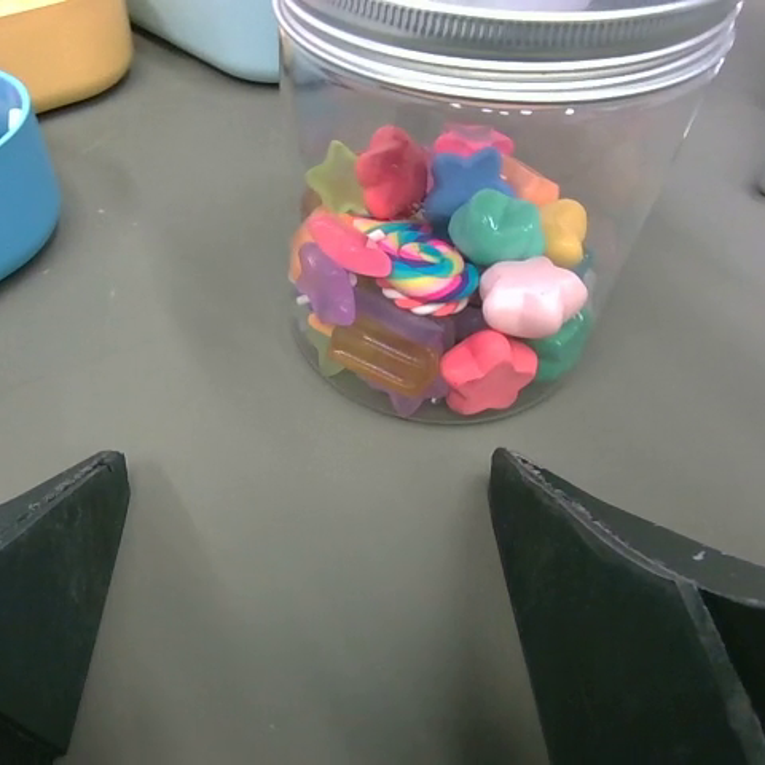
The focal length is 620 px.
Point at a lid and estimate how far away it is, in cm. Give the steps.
Location: (539, 51)
Edge pixels: (306, 51), (725, 51)
Apparent span = 725 - 306 = 419 px
Physical span ≈ 7.1 cm
Distance = focal length × physical span / apparent span = 620 × 7.1 / 419 = 10.5 cm
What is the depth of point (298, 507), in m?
0.148
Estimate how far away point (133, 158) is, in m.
0.241
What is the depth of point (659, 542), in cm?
8.8
